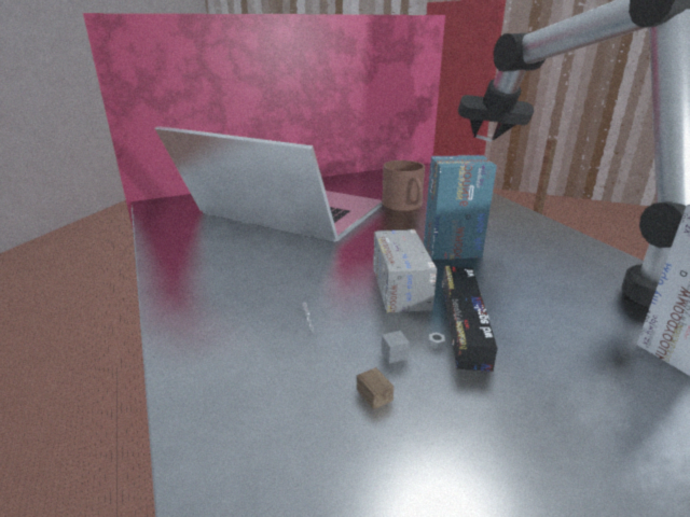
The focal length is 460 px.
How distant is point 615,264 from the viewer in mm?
793

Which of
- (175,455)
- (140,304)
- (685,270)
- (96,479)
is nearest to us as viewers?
(175,455)

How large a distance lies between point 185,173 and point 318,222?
0.29 meters

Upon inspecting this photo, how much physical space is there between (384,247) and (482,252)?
21.4 centimetres

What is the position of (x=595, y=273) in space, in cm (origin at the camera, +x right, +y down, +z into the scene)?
(41.6, 2.4, 76.6)

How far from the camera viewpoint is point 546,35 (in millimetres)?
759

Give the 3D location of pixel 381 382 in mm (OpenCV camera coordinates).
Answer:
(39, 135, 502)

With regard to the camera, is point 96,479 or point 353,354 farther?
point 96,479

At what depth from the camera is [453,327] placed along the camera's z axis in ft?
1.95

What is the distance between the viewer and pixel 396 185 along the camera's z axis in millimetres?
997

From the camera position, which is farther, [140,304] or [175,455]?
[140,304]

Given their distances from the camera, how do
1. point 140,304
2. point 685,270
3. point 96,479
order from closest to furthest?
point 685,270, point 140,304, point 96,479

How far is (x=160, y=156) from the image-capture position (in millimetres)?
1054

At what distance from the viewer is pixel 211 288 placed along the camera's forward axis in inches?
28.46

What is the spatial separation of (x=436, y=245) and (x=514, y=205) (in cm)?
35.4

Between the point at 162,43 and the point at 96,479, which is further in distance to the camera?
the point at 96,479

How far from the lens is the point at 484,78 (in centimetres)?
258.7

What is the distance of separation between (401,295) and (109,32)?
0.79 m

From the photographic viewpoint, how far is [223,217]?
976 millimetres

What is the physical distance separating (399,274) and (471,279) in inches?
4.63

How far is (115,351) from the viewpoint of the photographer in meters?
2.07

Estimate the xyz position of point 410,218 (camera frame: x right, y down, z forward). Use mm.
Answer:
(138, -86, 980)

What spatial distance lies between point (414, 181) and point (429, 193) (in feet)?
0.59
